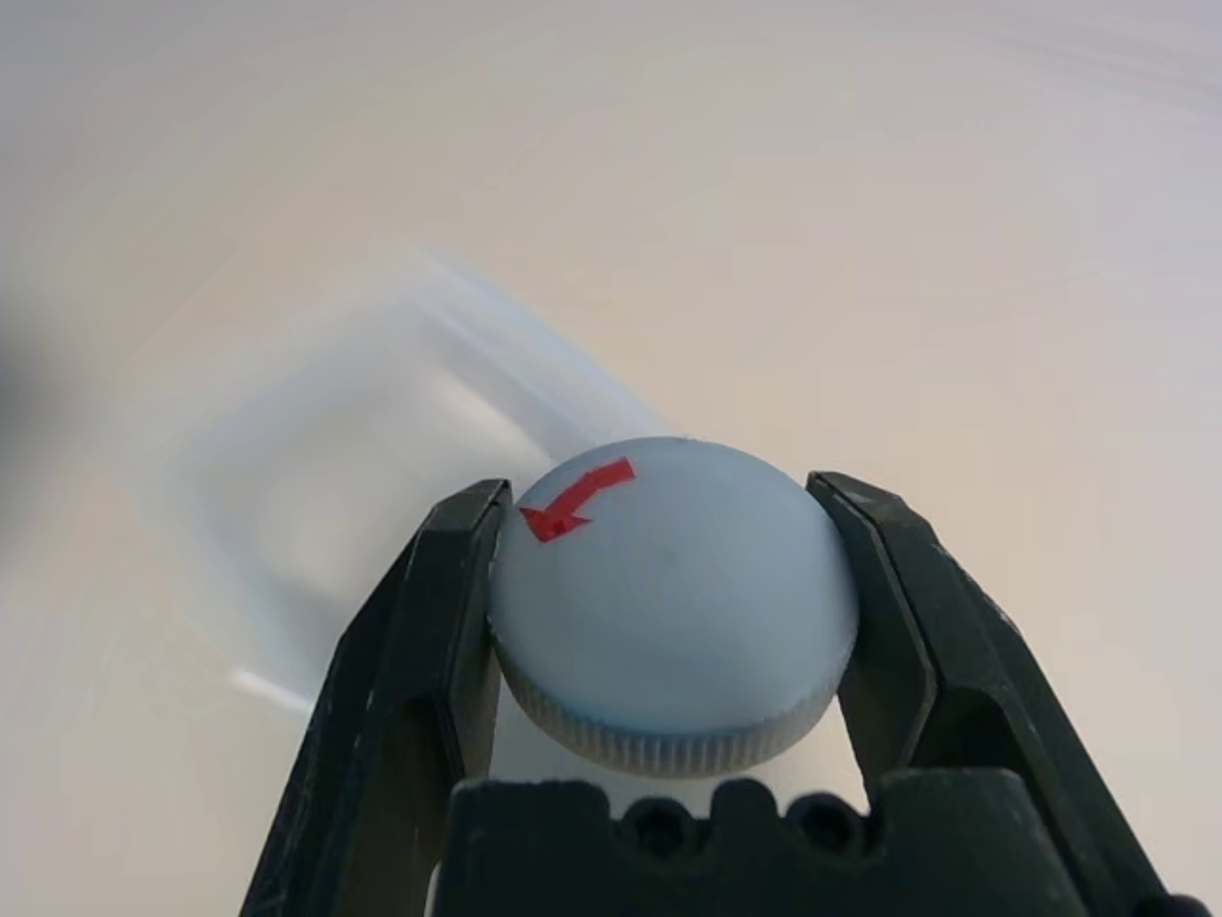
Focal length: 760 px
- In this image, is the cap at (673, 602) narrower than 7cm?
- Yes
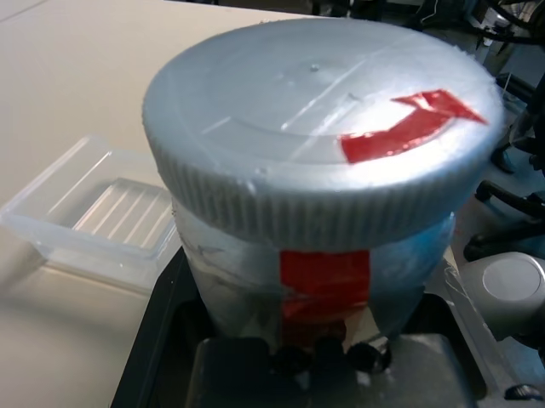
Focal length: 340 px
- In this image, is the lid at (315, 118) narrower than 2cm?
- No
